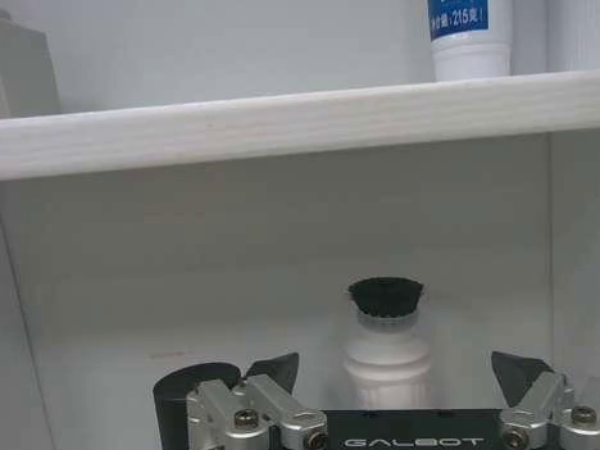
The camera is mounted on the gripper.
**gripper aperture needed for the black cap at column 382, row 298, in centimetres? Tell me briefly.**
The black cap at column 382, row 298 is approximately 2.9 centimetres in width.

